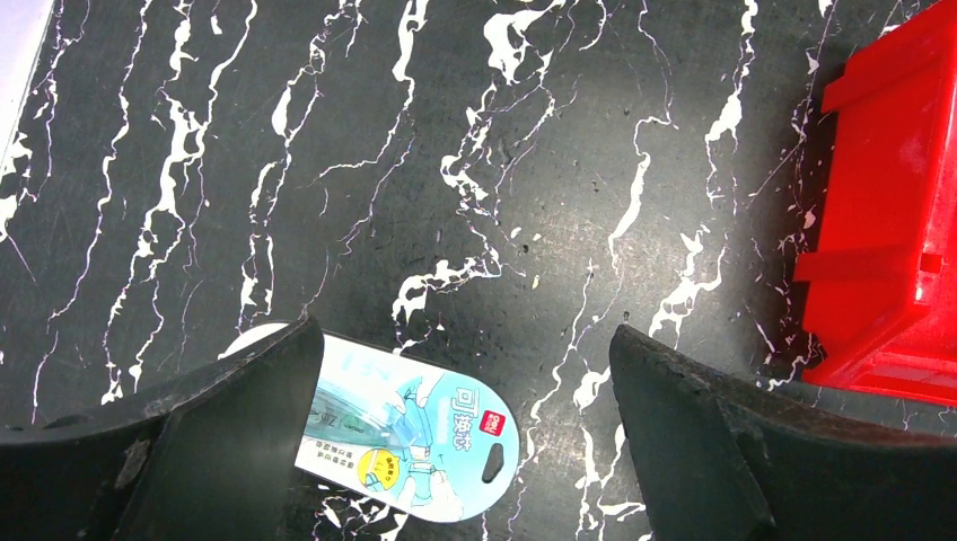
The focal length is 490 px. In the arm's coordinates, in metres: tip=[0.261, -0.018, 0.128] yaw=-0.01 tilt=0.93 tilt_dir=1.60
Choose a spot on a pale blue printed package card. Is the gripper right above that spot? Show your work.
Pale blue printed package card: pixel (410, 422)
Going straight down, the gripper lands at: (473, 318)
Error right in the picture ~ -0.033 m
Error up in the picture ~ -0.055 m
Picture right, in the arm's axes = (cos(yaw), sin(yaw)) = (cos(-0.01), sin(-0.01)) = (1.000, -0.010)
Picture up, in the arm's axes = (-sin(yaw), cos(yaw)) = (0.010, 1.000)
Move = error right * picture right + error up * picture up = -0.033 * (1.000, -0.010) + (-0.055) * (0.010, 1.000) = (-0.034, -0.055) m
Goal = tip + move = (0.261, -0.018) + (-0.034, -0.055) = (0.227, -0.073) m
Length of the move = sqrt((-0.034)**2 + (-0.055)**2) = 0.065 m
Lined up (within 0.02 m)? 0.065 >= 0.02, so no
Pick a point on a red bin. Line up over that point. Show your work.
Red bin: pixel (878, 271)
Going straight down, the gripper lands at: (473, 318)
Error right in the picture ~ 0.165 m
Error up in the picture ~ 0.023 m
Picture right, in the arm's axes = (cos(yaw), sin(yaw)) = (cos(-0.01), sin(-0.01)) = (1.000, -0.010)
Picture up, in the arm's axes = (-sin(yaw), cos(yaw)) = (0.010, 1.000)
Move = error right * picture right + error up * picture up = 0.165 * (1.000, -0.010) + 0.023 * (0.010, 1.000) = (0.165, 0.021) m
Goal = tip + move = (0.261, -0.018) + (0.165, 0.021) = (0.426, 0.003) m
Length of the move = sqrt(0.165**2 + 0.021**2) = 0.166 m
Already lined up (within 0.02 m)? 0.166 >= 0.02, so no
